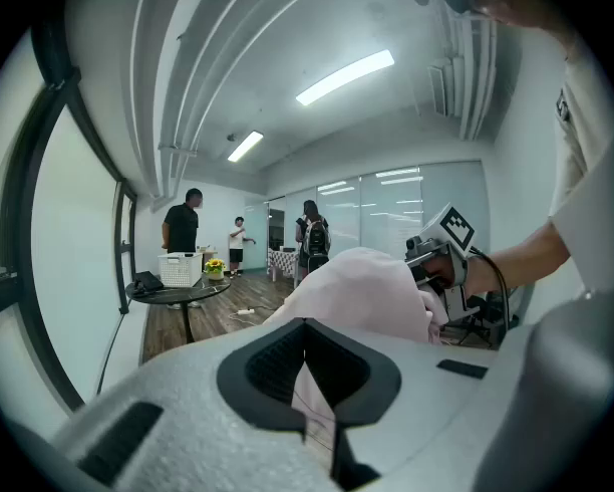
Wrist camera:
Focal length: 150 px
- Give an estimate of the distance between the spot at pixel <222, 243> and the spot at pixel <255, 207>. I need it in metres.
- 1.55 metres
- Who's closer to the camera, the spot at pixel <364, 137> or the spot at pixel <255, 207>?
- The spot at pixel <364, 137>
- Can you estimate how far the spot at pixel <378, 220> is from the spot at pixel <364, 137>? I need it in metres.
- 1.73 metres
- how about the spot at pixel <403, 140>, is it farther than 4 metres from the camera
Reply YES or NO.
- NO
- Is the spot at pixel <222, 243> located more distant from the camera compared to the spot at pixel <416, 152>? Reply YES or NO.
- YES
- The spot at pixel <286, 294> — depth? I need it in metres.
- 2.93 metres
